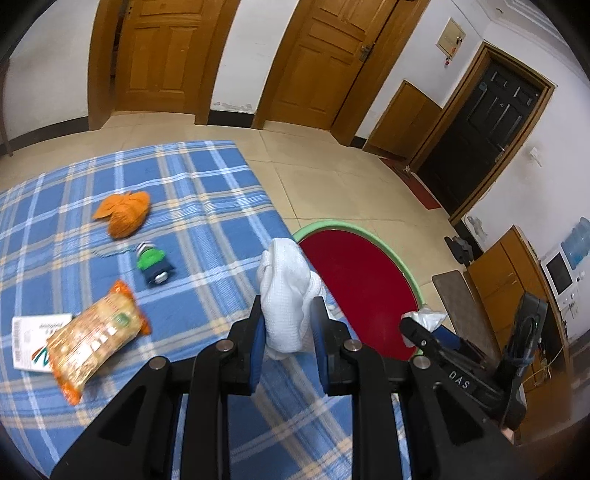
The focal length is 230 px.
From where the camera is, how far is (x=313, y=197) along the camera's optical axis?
129.6cm

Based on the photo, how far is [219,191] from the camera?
0.891 feet

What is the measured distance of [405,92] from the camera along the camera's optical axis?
1.572 meters

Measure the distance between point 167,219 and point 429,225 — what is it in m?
1.945

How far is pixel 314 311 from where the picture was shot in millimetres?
104

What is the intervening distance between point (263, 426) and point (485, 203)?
2401 mm

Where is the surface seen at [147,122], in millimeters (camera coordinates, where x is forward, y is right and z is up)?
(1261, -1083, 912)

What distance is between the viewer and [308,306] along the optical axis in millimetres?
113

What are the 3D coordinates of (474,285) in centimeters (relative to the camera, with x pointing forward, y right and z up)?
(138.3, 148.6, -33.2)

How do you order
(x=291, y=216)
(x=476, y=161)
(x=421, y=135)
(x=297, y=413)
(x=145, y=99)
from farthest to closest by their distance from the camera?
(x=421, y=135) > (x=476, y=161) > (x=145, y=99) > (x=291, y=216) > (x=297, y=413)

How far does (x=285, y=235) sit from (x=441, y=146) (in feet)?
8.895

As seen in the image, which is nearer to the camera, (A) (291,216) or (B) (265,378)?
(B) (265,378)

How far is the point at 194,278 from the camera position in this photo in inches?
7.56

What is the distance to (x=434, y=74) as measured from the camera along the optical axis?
4.655ft

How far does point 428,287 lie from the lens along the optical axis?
3.840ft

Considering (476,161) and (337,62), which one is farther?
(476,161)

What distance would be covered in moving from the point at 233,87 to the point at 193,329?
1.652 meters
